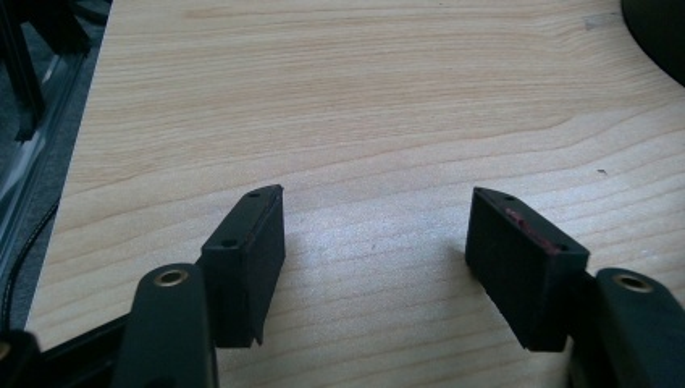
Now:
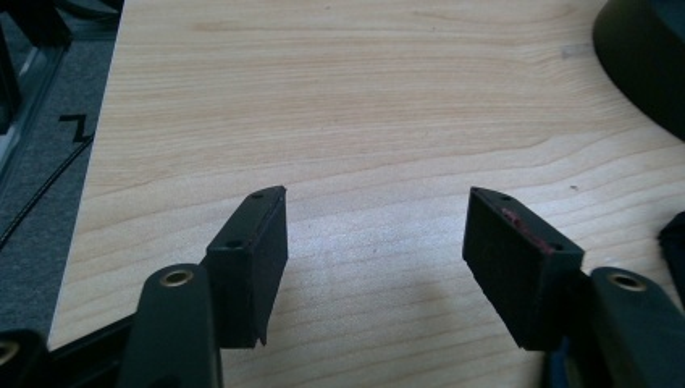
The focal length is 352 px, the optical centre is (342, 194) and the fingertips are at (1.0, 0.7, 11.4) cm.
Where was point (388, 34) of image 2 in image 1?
[390, 13]
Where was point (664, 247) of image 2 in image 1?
out of view
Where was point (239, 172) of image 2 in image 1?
[228, 163]
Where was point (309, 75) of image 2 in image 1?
[305, 59]
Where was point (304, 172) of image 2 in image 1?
[298, 161]
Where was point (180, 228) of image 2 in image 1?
[163, 225]
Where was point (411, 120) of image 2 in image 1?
[415, 103]
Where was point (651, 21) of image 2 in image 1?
out of view
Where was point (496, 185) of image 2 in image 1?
[513, 170]
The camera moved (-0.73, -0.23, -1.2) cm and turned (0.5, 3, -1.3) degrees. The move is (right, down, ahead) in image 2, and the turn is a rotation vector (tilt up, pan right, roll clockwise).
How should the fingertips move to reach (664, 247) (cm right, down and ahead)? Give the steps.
Same point in image 1: out of view, so can't triangulate
Estimated depth ≈ 12.8 cm
Right of the camera = (x − centre x) × depth / focal length = (664 − 342) × 12.8 / 352 = 11.7 cm
Down from the camera = (y − centre y) × depth / focal length = (247 − 194) × 12.8 / 352 = 1.9 cm
Offset = (right, down, depth) − fingertips = (11.7, 1.9, 12.8) − (1.0, 0.7, 11.4) = (10.7, 1.2, 1.4) cm
Between the fingers? no
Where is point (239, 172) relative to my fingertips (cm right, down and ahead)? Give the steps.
Same point in image 1: (228, 163)
Lens distortion: small
With the camera's turn undone = (228, 163) rotated by (-0.5, -3, 1.3) degrees = (208, 163)
Parallax in x = 208 − 239 = -31 px
Pixels from centre = 208 − 342 = -134 px
Depth = (focal length × move right − pixels from centre × move ahead) / parallax = (352 × (-0.73) − (-134) × (-1.2)) / (-31) = (-256.96 − 160.8) / (-31) = -417.76 / (-31) = 13.5 cm
Right of the camera = (x − centre x) × depth / focal length = (239 − 342) × 13.5 / 352 = -4.0 cm
Down from the camera = (y − centre y) × depth / focal length = (172 − 194) × 13.5 / 352 = -0.8 cm
Offset = (right, down, depth) − fingertips = (-4.0, -0.8, 13.5) − (1.0, 0.7, 11.4) = (-5.0, -1.5, 2.1) cm
Between the fingers? no
